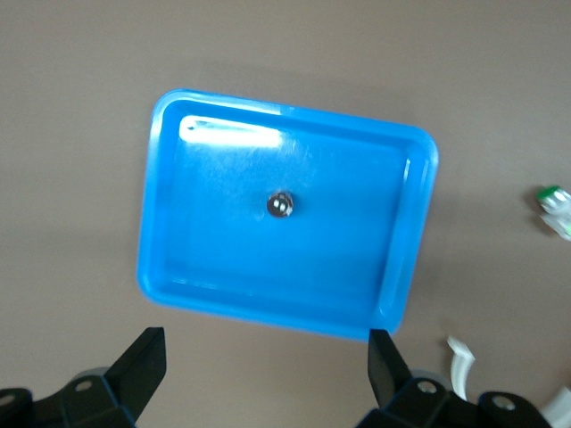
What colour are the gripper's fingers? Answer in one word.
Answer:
Black
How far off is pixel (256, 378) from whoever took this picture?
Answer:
47.8 cm
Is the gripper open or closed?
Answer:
It is open.
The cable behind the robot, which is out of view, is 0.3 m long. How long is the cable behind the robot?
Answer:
0.3 m
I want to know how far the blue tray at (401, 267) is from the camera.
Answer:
41.9 cm
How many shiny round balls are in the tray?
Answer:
There is one shiny round ball in the tray.
